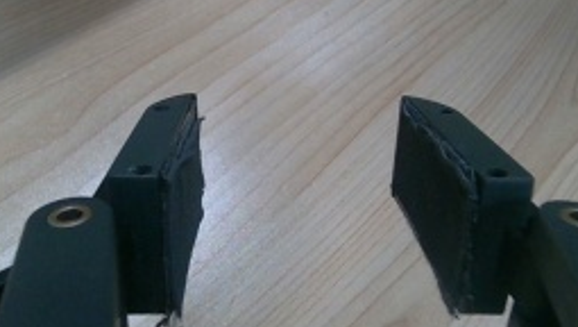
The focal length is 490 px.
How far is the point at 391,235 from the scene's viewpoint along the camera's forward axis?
17.8 centimetres

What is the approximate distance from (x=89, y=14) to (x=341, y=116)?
108mm

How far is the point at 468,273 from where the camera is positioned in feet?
0.276

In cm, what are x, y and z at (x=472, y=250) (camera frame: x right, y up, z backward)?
(3.0, -1.4, -8.2)

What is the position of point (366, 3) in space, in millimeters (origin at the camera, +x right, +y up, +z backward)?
(36, 75, -229)

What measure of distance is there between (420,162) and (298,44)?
0.121 metres

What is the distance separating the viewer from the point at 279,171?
179 millimetres

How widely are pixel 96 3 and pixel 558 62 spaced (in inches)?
8.44

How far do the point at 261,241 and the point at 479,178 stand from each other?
9.8 cm

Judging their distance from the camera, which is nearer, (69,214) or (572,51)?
(69,214)

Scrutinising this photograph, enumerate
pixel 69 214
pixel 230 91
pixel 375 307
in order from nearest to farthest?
pixel 69 214, pixel 375 307, pixel 230 91

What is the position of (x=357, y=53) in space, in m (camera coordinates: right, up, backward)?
(0.029, 0.048, -0.213)

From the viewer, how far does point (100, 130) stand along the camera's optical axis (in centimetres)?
17.0

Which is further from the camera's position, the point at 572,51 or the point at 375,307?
the point at 572,51

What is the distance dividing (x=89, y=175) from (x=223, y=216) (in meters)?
0.047

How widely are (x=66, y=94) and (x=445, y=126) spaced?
0.135 meters

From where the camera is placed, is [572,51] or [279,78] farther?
[572,51]

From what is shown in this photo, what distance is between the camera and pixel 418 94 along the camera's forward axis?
0.693ft

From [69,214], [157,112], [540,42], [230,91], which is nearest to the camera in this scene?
[69,214]

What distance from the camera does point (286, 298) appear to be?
160 millimetres

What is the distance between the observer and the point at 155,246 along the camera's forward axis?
0.262 feet

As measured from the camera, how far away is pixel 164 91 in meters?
0.183

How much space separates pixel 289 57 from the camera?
204mm
